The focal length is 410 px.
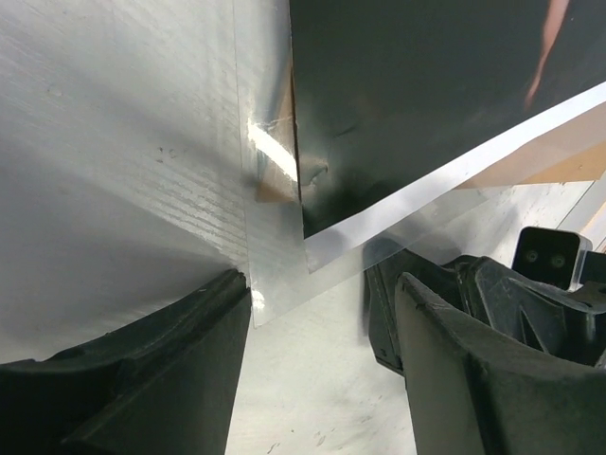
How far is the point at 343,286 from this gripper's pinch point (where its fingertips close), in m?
0.059

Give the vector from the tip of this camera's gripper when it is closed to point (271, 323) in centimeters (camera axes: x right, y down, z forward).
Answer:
(-2.0, 2.4, 3.5)

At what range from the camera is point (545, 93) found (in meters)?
0.221

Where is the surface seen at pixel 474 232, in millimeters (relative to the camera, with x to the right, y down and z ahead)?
(119, 4, 274)

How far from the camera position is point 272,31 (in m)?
0.110

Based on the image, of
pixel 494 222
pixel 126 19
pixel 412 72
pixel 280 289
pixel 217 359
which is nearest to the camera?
pixel 126 19

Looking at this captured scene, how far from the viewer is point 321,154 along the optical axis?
14.4 centimetres

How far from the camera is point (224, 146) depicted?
0.397 ft

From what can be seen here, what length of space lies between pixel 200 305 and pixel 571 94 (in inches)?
10.21

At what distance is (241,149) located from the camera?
4.92 inches

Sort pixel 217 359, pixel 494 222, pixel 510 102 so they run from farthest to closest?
pixel 494 222 → pixel 510 102 → pixel 217 359

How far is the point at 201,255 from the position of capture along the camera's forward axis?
0.138 meters

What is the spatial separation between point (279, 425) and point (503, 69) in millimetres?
228

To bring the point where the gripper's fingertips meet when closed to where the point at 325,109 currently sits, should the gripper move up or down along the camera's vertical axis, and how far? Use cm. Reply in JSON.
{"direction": "up", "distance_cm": 5.7}

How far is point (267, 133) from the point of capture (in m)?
0.127

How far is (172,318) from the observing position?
0.098 meters

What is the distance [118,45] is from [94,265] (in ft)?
0.192

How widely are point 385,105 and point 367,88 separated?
1.3 cm

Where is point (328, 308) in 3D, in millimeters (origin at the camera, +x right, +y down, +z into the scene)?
(13, 41, 207)

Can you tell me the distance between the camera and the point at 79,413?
0.182 feet

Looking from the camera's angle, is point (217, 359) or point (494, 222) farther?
point (494, 222)

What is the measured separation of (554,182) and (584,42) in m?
0.128

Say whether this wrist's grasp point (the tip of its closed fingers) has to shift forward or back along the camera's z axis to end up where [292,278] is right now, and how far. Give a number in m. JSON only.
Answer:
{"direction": "forward", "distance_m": 0.026}

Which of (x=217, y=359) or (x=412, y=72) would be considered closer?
(x=217, y=359)

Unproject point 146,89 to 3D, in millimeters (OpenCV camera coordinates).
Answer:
(-37, -33, 100)

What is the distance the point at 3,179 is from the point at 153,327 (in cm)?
4.6

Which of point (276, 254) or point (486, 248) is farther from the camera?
point (486, 248)
